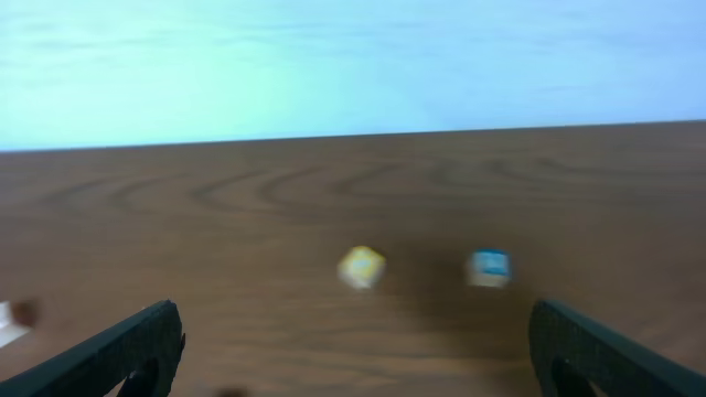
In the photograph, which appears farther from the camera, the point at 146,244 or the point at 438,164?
the point at 438,164

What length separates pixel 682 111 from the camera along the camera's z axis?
1.916 feet

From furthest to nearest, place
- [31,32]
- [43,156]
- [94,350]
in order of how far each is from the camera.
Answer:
1. [43,156]
2. [31,32]
3. [94,350]

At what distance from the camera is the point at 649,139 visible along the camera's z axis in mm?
553

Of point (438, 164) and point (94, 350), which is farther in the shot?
point (438, 164)

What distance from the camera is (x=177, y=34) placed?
458 mm

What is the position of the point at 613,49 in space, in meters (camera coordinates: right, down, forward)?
(0.379, -0.212, 0.508)

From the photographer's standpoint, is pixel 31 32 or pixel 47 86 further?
pixel 47 86

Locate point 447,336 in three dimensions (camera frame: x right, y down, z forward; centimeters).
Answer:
(10.2, 14.6, 37.2)

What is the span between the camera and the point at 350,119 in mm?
567

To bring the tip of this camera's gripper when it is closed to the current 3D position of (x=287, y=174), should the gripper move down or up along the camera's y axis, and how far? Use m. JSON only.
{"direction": "up", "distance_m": 0.066}

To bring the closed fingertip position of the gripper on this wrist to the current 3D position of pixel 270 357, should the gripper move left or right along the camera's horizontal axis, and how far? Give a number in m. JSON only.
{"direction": "left", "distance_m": 0.080}

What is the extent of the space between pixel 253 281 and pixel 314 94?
0.931 ft

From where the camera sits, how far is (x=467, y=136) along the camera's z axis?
1.831 ft

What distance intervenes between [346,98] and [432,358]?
37.1 cm

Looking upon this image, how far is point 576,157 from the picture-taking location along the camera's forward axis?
0.529 metres

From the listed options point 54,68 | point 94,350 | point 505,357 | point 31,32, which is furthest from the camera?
point 54,68

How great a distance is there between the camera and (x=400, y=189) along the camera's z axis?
494 millimetres

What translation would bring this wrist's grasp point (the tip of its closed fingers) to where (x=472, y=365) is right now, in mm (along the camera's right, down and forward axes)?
(123, 133, 260)

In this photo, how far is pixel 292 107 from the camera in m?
0.547

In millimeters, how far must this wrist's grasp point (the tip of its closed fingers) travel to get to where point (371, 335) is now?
301

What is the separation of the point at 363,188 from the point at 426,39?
0.219 m

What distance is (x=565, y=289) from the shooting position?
1.322 ft

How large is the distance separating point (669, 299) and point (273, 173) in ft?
1.648

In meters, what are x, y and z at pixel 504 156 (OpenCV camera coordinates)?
(0.231, -0.061, 0.532)

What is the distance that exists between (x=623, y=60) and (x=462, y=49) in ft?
0.807

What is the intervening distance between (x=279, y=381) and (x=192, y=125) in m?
0.402
